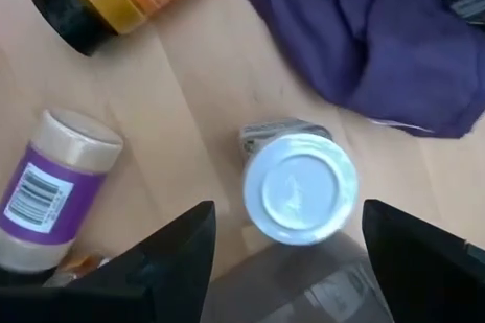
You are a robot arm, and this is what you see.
Which way, left or right, would the upright white-capped jar at x=298, y=188 travel in the picture if someone kicked it straight at the purple-labelled jar at x=40, y=195?
left

Of right or left, which half of the picture contains the part of the purple cloth at x=384, y=42?
right

In a left-right flipped copy of this picture, which side would the purple-labelled jar at x=40, y=195 be on relative to the upright white-capped jar at x=298, y=188, right or left?
right

Moving the purple cloth at x=384, y=42 away from the photo's centre by pulling: which side is the puller on, right or left?
right

